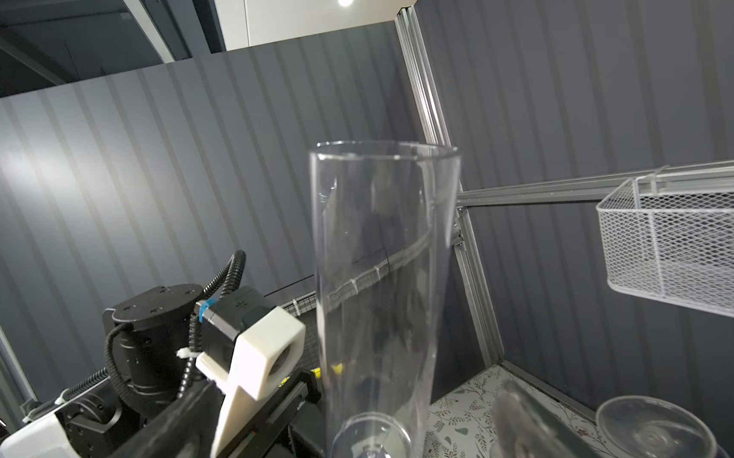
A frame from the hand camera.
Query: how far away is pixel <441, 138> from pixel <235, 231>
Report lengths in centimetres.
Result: 57.1
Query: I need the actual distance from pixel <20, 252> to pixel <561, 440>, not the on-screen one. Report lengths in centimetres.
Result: 83.3
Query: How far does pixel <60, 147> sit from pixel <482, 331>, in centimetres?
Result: 108.7
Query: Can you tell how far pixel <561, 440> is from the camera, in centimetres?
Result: 7.1
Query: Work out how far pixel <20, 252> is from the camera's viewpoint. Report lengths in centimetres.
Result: 51.7
